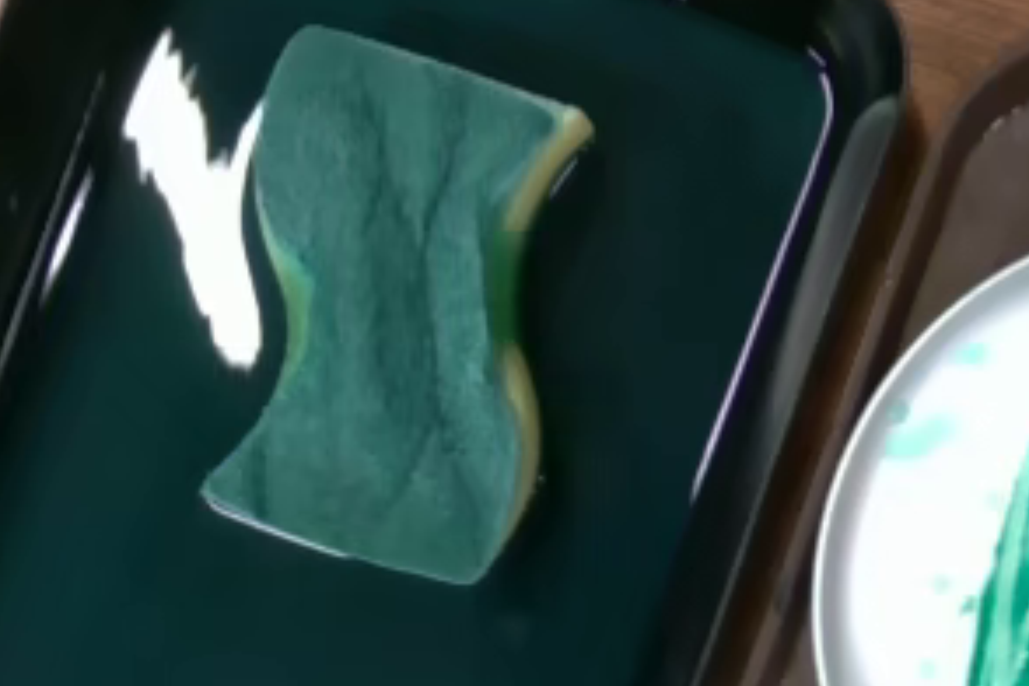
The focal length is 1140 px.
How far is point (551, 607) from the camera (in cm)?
28.5
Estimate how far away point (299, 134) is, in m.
0.248
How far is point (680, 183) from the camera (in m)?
0.285
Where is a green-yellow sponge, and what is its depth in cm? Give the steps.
Position in the image: (407, 162)
Opposite edges: (355, 556), (434, 65)
Apparent span = √((434 − 355)² + (556 − 65)²) = 497 px
Physical span ≈ 10.9 cm
Distance = focal length × physical span / apparent span = 1140 × 10.9 / 497 = 25.0 cm
